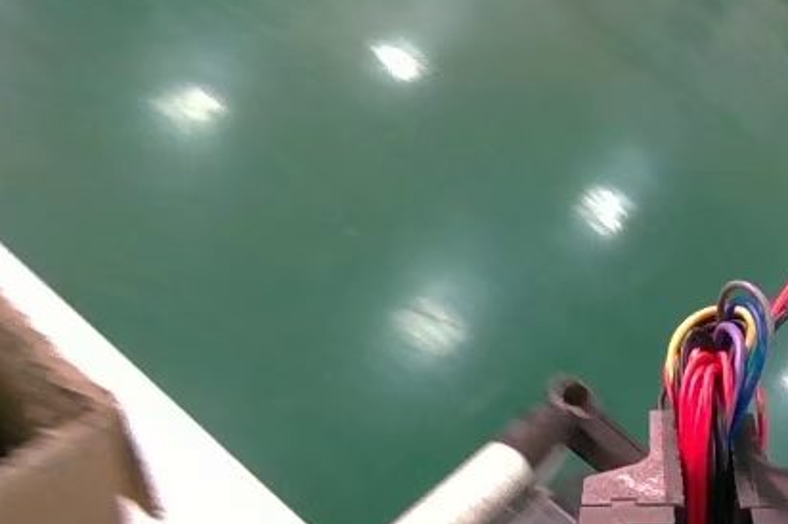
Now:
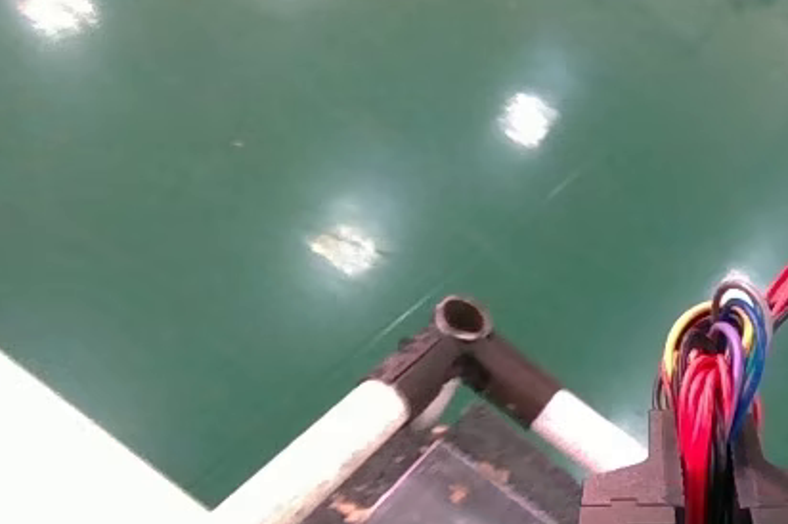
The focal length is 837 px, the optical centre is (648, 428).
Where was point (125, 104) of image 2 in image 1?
[259, 195]
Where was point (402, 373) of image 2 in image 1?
[525, 439]
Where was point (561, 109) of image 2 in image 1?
[641, 205]
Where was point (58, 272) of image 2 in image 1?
[192, 342]
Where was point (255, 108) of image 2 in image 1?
[369, 200]
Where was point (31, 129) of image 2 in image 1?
[179, 216]
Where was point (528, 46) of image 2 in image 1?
[611, 146]
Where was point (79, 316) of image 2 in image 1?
[206, 382]
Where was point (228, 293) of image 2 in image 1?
[336, 366]
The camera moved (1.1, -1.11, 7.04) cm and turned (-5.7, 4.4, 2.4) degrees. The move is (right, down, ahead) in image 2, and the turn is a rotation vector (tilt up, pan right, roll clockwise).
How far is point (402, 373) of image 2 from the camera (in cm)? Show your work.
In image 1: (525, 439)
Lens distortion: small
Without the rotation = (525, 439) rotated by (5.7, -4.4, -2.4) degrees = (457, 362)
Parallax in x = 457 − 402 = 55 px
Pixels from centre = 457 − 648 = -191 px
Depth = (focal length × move right − pixels from centre × move ahead) ÷ parallax = (837 × 1.1 − (-191) × 7.04) ÷ 55 = (920.7 − (-1344.64)) ÷ 55 = 2265.34 ÷ 55 = 41.2 cm
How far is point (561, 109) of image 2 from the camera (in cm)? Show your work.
In image 1: (641, 205)
Lens distortion: small
Without the rotation = (641, 205) rotated by (5.7, -4.4, -2.4) degrees = (564, 114)
Parallax in y = 114 − 109 = 5 px, too small to triangulate
Depth by eye ≈ 217.1 cm
